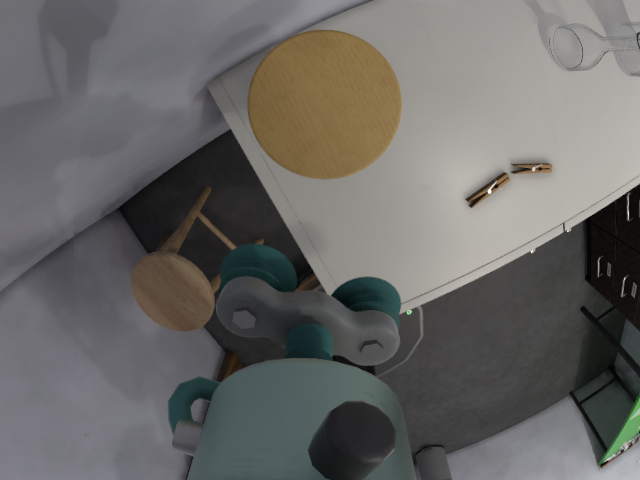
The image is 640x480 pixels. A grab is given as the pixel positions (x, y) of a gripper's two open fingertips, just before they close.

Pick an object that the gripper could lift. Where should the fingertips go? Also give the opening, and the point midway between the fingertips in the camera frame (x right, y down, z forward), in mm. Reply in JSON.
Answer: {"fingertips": [[530, 181], [531, 155]], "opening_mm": 38, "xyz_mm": [300, -102, 367]}

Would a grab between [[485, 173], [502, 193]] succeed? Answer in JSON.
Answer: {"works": true}

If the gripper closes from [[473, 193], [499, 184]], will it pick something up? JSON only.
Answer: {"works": false, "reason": "too_narrow"}

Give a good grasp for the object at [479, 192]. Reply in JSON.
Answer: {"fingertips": [[482, 178], [492, 198]]}

